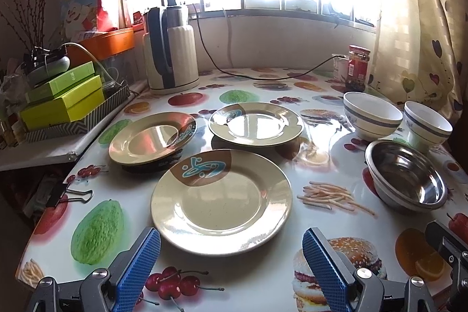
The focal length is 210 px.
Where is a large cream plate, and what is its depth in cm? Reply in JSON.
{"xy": [260, 124], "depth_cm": 33.1}
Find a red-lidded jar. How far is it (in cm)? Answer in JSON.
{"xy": [359, 55], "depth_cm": 42.7}
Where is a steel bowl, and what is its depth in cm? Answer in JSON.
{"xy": [408, 183], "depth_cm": 21.6}
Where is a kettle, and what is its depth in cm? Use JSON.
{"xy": [169, 38], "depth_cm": 41.5}
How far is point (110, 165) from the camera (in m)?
0.291
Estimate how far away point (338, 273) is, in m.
0.069
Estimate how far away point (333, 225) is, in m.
0.190
